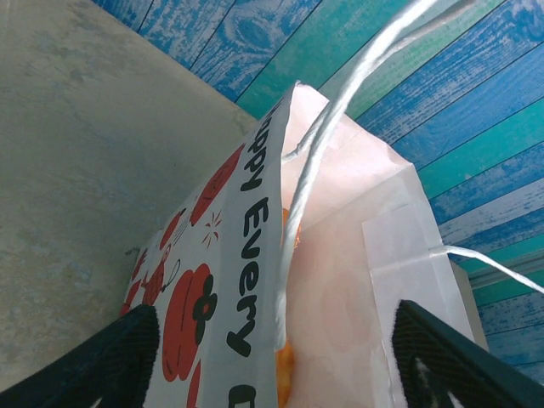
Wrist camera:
camera to the spot at (467,99) distance pls
In centimeters, please. Tell me briefly.
Answer:
That's 56.5 cm.
Please tell me the depth of the spot at (429,48) as seen from the camera. In centimeters, please. Tell me briefly.
Answer:
It's 51.0 cm away.
How far apart are the spot at (467,99) and the spot at (401,67) in real space, point to point, in centimeters? Tell me briefly.
Answer:
Around 13.6 cm.
Using depth, how far is the spot at (195,17) from the spot at (429,48), in centimeters? Tell me briefly.
Answer:
Approximately 36.5 cm.
